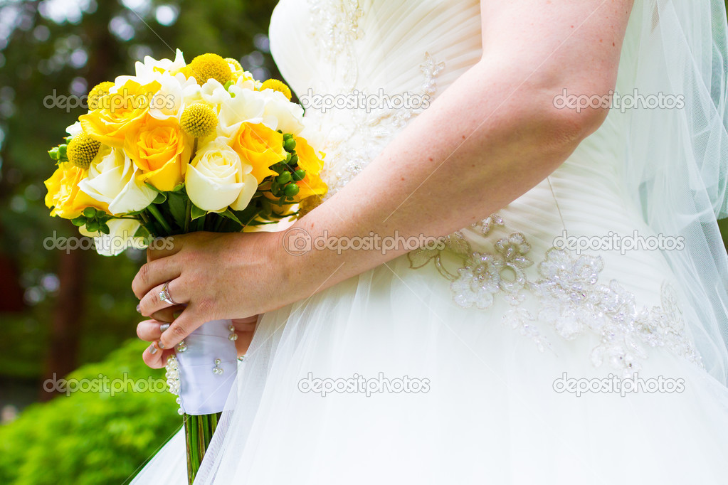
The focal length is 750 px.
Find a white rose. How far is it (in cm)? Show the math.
Location: (116, 183)
Edges: (92, 161), (144, 208)
Size in the image = √((144 - 92)² + (208 - 161)²) = 70 px
Physical size ≈ 5.5 cm
Distance from the camera = focal length · physical size / size in the image = 750 · 5.5 / 70 = 58.9 cm
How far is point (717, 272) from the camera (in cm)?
71.3
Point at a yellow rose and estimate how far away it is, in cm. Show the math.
Location: (119, 112)
Edges: (90, 136), (157, 82)
Size in the image = √((157 - 90)² + (136 - 82)²) = 86 px
Physical size ≈ 7.0 cm
Distance from the camera = focal length · physical size / size in the image = 750 · 7.0 / 86 = 61.0 cm
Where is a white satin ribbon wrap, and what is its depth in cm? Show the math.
Location: (201, 366)
Edges: (198, 414), (216, 320)
Size in the image = √((216 - 198)² + (414 - 320)²) = 96 px
Physical size ≈ 8.5 cm
Distance from the camera = focal length · physical size / size in the image = 750 · 8.5 / 96 = 66.4 cm
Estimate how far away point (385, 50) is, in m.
0.659
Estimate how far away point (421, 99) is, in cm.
63.8
